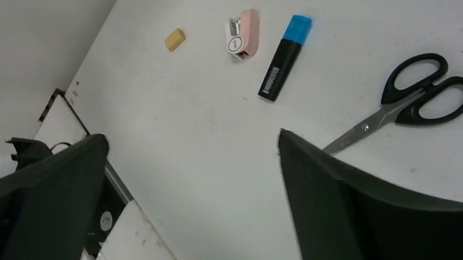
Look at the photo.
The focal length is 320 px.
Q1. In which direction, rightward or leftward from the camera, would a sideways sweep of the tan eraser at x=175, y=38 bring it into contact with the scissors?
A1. Rightward

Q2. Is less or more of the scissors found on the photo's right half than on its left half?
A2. More

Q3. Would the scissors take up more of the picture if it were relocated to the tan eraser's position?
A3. No

